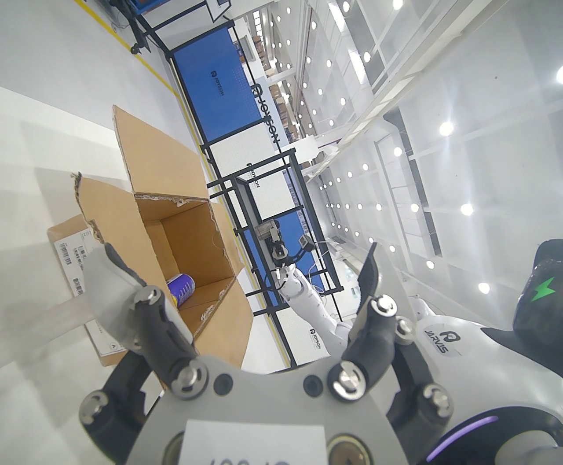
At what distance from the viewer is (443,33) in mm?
2732

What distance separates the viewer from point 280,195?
3.32m

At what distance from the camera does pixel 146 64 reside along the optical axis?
7.569ft

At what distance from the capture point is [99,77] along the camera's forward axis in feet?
4.83

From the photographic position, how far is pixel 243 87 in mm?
3027

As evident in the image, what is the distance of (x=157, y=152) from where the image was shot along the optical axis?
0.35 meters

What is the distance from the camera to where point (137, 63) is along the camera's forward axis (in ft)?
6.96

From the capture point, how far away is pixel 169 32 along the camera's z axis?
106.08 inches

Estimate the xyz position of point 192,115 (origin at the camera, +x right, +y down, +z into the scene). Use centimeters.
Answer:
(-115.1, -183.1, 311.9)

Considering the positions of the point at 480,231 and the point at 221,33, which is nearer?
the point at 221,33

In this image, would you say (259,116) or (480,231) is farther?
(480,231)

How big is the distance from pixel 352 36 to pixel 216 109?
3.24m

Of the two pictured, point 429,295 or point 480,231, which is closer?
point 480,231

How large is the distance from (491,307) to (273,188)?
4854 millimetres

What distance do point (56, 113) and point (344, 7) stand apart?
212.53 inches

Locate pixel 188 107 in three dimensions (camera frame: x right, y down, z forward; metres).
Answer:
(-1.232, -1.962, 3.126)

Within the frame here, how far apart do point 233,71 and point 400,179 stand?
4.18 metres

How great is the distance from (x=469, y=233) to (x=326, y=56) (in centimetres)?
472.2

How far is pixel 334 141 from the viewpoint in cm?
534.4

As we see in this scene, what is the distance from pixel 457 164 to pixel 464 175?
246 mm

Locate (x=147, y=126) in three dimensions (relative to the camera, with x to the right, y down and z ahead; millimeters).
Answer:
(-202, -183, 341)

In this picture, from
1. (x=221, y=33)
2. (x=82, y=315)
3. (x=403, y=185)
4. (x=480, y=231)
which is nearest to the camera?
(x=82, y=315)

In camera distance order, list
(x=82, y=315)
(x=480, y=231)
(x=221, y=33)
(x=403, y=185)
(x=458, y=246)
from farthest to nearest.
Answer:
(x=403, y=185) > (x=458, y=246) > (x=480, y=231) > (x=221, y=33) > (x=82, y=315)
